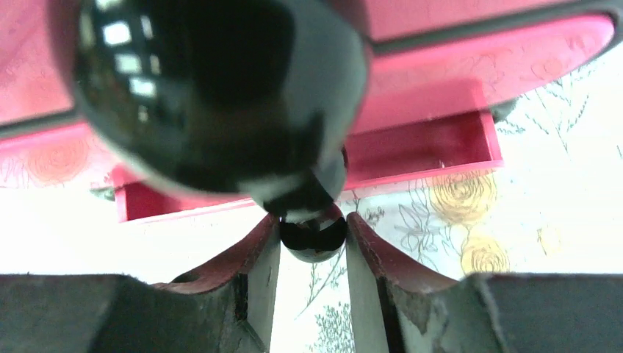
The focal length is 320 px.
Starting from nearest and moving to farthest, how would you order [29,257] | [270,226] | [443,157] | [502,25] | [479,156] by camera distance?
[502,25], [270,226], [479,156], [443,157], [29,257]

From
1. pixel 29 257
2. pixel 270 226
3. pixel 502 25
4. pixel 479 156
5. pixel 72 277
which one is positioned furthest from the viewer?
pixel 29 257

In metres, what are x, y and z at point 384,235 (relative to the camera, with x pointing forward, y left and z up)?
(0.178, -0.039, -0.031)

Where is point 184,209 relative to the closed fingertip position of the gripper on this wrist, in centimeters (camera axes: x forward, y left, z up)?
(2.0, 6.8, 0.2)

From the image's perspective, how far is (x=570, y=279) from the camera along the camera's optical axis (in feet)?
0.11

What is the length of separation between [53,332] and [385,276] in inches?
2.43

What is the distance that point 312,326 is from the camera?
0.17 m

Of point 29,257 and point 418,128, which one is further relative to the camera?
point 29,257

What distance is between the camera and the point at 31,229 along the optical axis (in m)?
0.19

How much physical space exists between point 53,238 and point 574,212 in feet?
0.99

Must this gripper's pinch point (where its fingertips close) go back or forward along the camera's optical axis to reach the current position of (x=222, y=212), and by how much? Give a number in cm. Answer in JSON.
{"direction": "forward", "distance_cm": 3.5}

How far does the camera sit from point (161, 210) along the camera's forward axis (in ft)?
0.53

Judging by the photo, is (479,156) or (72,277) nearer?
(72,277)

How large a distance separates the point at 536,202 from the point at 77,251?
26.8cm

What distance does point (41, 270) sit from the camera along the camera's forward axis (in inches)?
7.39

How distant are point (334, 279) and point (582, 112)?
173 millimetres

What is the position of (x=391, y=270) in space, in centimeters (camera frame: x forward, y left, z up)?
(8.0, -1.9, -2.3)

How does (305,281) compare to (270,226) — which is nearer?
(270,226)

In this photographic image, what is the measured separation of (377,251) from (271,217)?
4.8 centimetres

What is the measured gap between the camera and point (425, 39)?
0.232 ft

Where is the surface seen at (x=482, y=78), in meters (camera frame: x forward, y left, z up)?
(0.089, -0.048, 0.029)

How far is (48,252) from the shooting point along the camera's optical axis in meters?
0.19

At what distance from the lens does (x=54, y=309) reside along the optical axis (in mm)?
32

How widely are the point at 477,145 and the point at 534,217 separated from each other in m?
0.07

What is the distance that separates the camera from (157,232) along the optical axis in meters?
0.19

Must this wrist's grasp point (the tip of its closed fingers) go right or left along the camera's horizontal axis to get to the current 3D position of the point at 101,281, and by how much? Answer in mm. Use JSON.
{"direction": "left", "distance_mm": 22}

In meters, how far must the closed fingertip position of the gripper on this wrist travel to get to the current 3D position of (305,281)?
0.05
